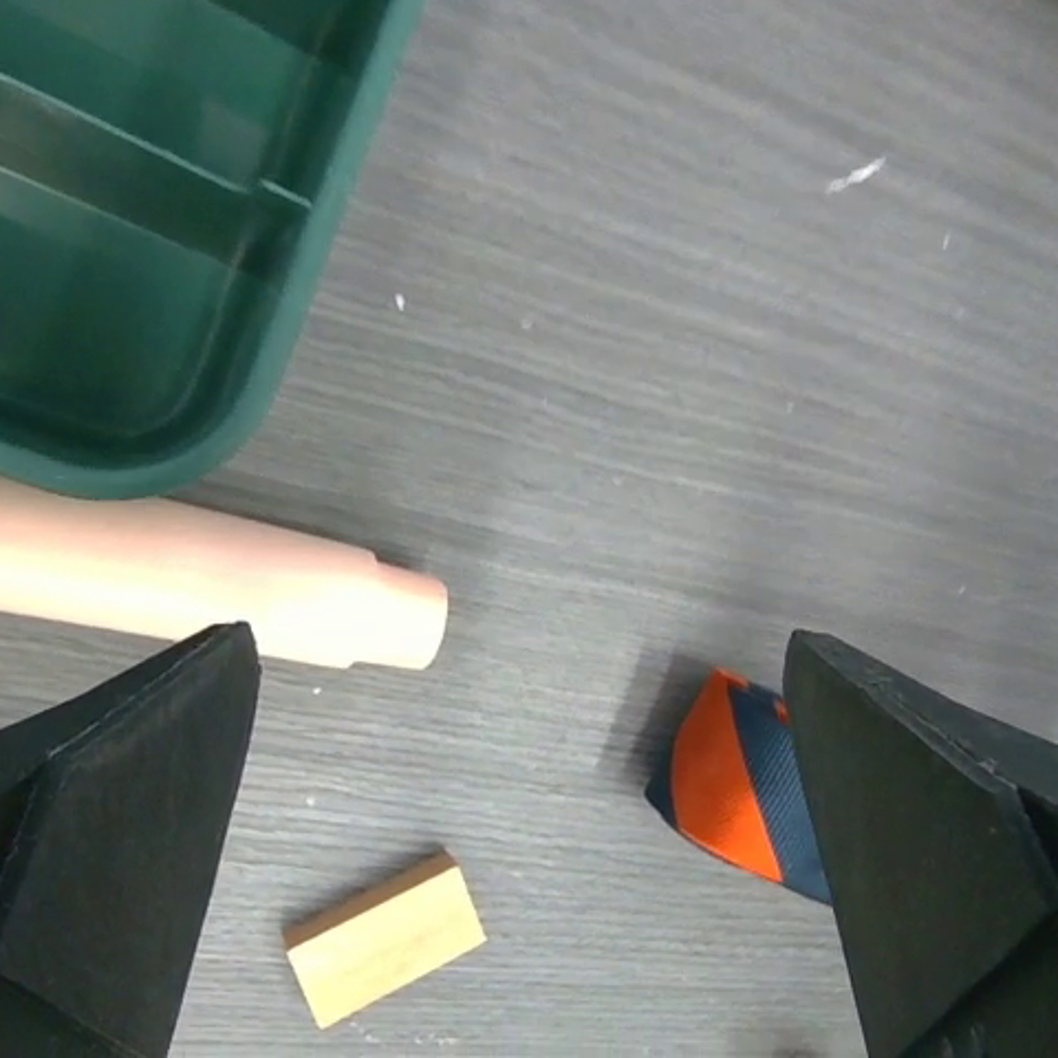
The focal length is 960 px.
Compared with 4.8 cm, is the wooden block near column 366, row 946 narrower? Return a boolean.
true
Which side of the image should the wooden block near column 366, row 946 move toward to become horizontally centred?
right
